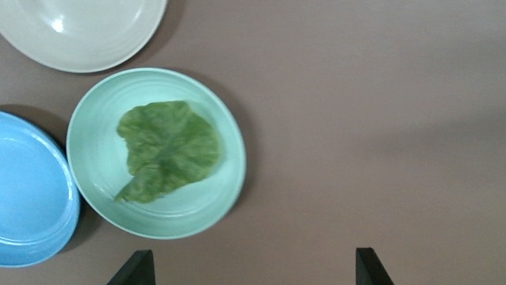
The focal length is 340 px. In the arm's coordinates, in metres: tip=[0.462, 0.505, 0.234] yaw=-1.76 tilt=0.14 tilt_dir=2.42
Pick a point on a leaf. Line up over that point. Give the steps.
Leaf: pixel (173, 145)
Spot straight below the gripper: (281, 135)
Offset right in the picture ≈ -0.120 m
Offset up in the picture ≈ -0.009 m
Picture right, in the arm's axes = (cos(yaw), sin(yaw)) = (cos(-1.76), sin(-1.76)) = (-0.188, -0.982)
Picture up, in the arm's axes = (-sin(yaw), cos(yaw)) = (0.982, -0.188)
Move = offset right × picture right + offset up × picture up = -0.120 × (-0.188, -0.982) + (-0.009) × (0.982, -0.188) = (0.014, 0.120) m
Target = tip + move = (0.462, 0.505) + (0.014, 0.120) = (0.476, 0.625) m
Distance to move = √(0.014² + 0.120²) = 0.121 m
Lined up before moving (within 0.02 m)? 0.121 ≥ 0.02, so no
